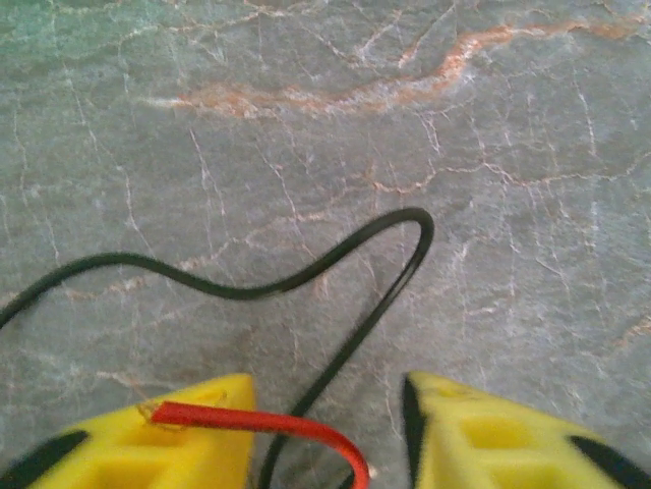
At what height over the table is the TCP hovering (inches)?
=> 0.9 in
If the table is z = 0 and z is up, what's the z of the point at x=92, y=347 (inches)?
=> 0.0 in
